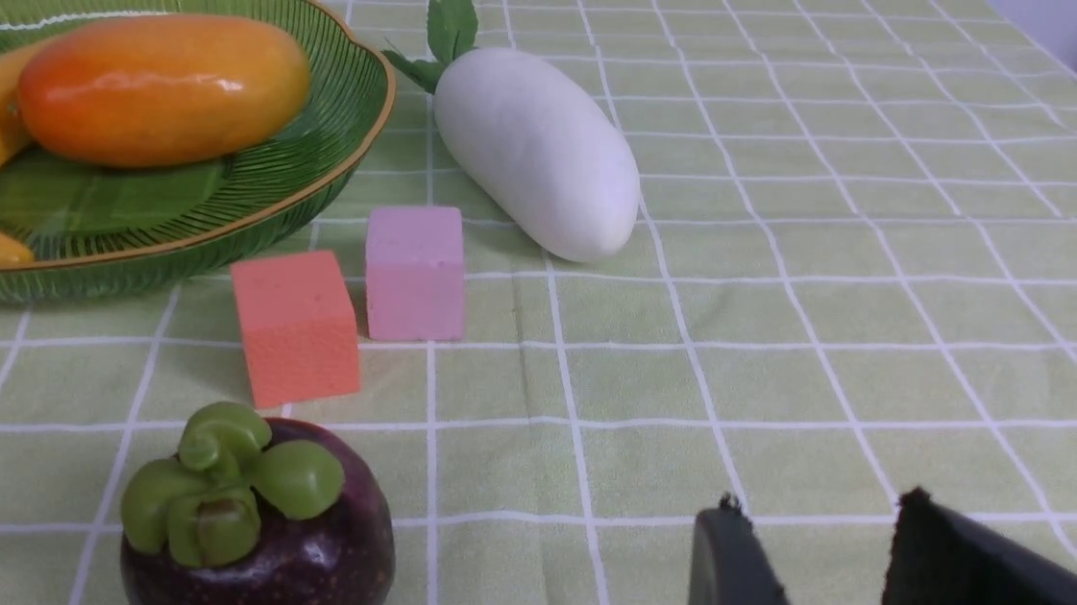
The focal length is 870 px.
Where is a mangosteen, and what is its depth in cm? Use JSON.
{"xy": [255, 512], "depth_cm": 19.0}
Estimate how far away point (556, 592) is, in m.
0.243
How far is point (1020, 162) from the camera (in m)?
0.424
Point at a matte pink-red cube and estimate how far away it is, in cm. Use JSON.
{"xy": [412, 246], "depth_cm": 29.7}
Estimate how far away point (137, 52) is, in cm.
35.0
